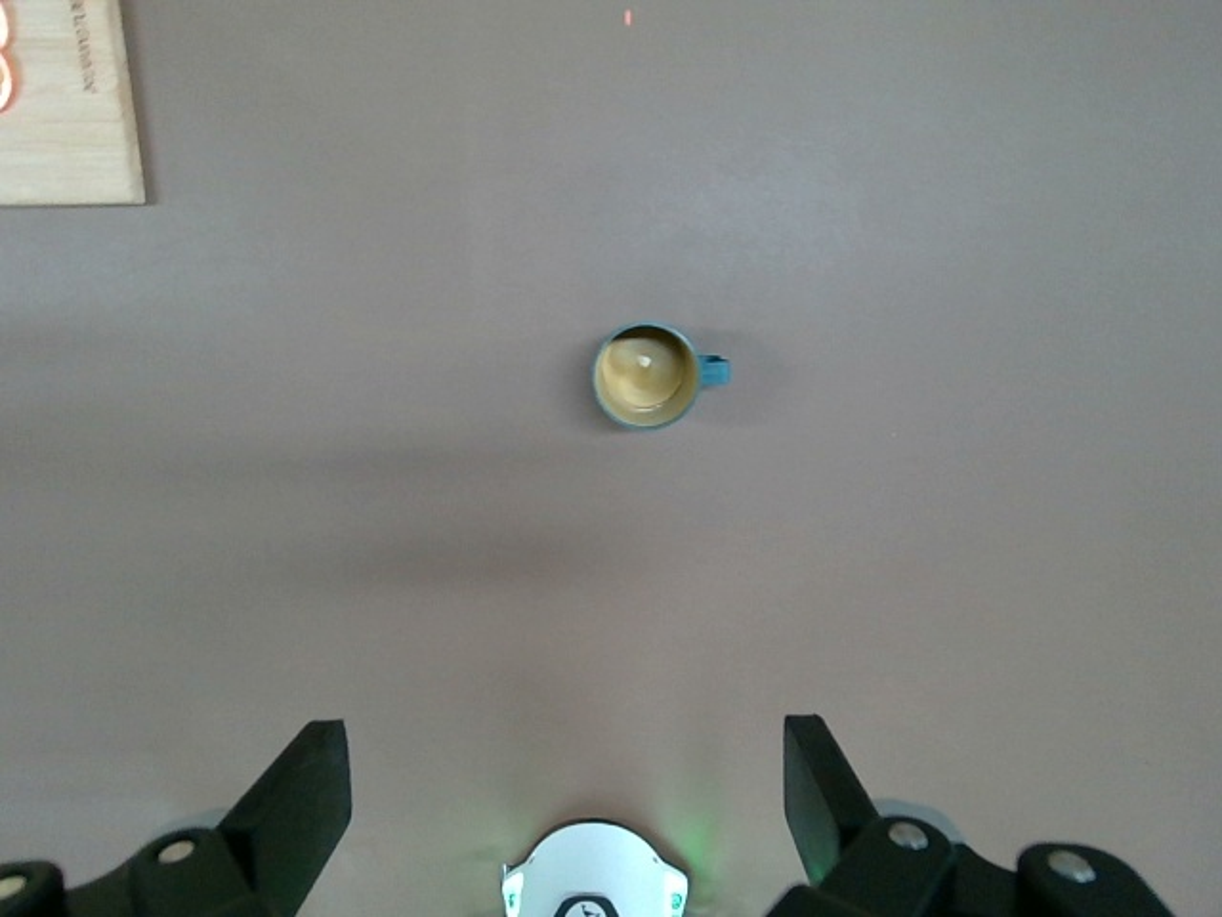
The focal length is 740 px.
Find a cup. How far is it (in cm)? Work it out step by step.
Position in the image: (652, 373)
Endpoints: (604, 408), (690, 342)
Apparent span = √((690 − 604)² + (408 − 342)²) = 108 px
Actual span ≈ 9.4 cm
Distance = focal length × actual span / apparent span = 740 × 9.4 / 108 = 64.4 cm
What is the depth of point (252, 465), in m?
0.684
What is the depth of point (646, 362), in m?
0.651
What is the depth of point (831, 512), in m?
0.674
